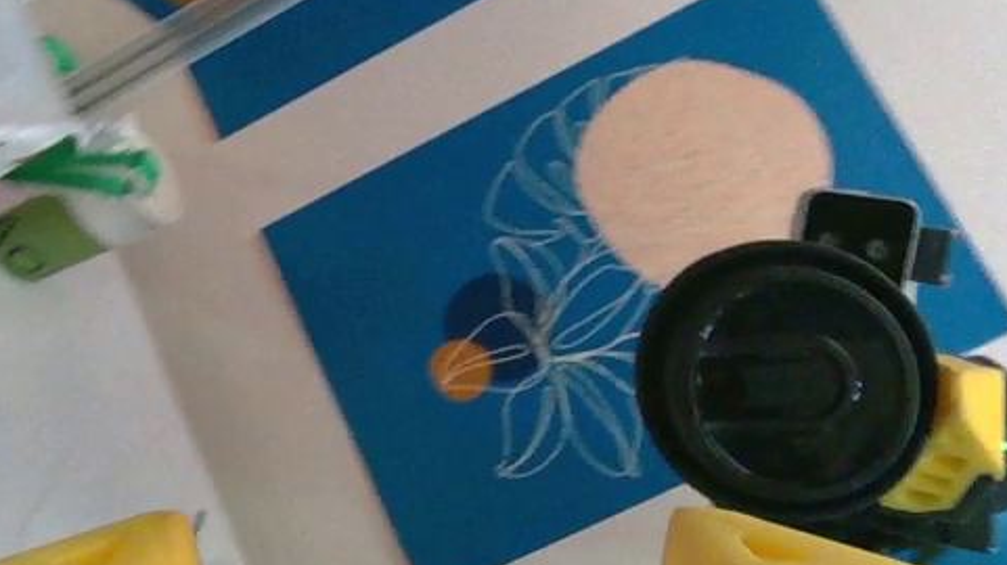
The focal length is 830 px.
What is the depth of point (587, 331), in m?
0.81
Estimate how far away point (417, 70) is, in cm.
87.7
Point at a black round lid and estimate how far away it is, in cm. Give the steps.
Location: (784, 356)
Opposite edges: (639, 361), (934, 398)
Span in pixels = √((934 − 639)² + (398 − 361)²) = 297 px
Real span ≈ 8.3 cm
Distance = focal length × real span ÷ span in pixels = 830 × 8.3 ÷ 297 = 23.2 cm
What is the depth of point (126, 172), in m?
0.48
